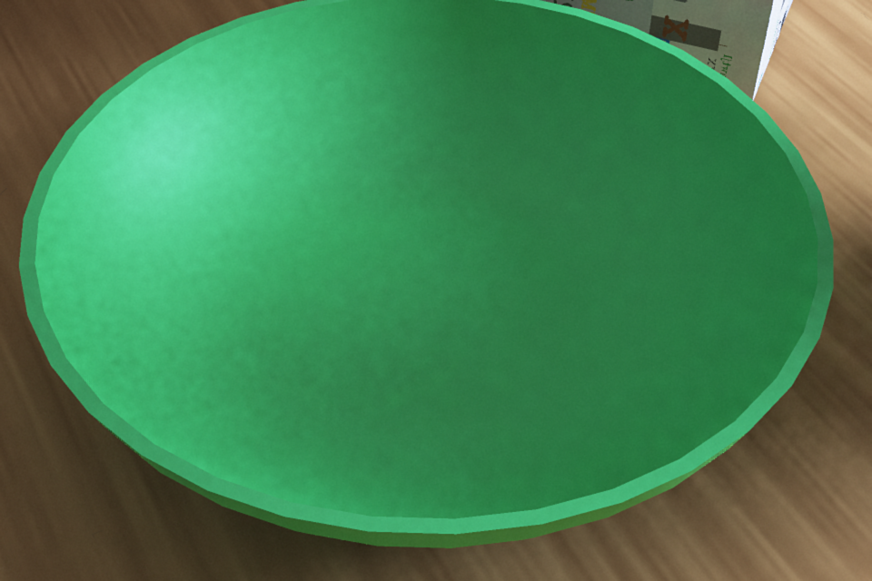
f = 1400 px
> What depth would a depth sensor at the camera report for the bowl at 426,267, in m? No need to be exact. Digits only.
0.32
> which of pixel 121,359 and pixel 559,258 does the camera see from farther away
pixel 559,258
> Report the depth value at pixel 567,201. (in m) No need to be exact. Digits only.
0.33
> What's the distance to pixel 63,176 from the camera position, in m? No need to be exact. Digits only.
0.29
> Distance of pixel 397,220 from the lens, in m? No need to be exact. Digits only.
0.33
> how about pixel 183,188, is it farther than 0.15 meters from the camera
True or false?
True
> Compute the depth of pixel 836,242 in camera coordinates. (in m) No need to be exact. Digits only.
0.33
